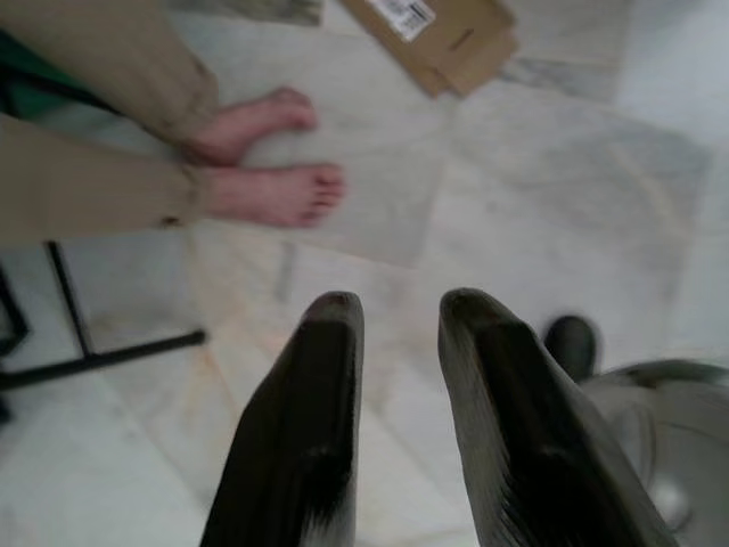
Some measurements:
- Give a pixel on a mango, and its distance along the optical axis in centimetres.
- I can't answer that: there isn't a mango in the photo.
- Distance of the cardboard box from the lens (centimetres)?
- Approx. 64.1 centimetres
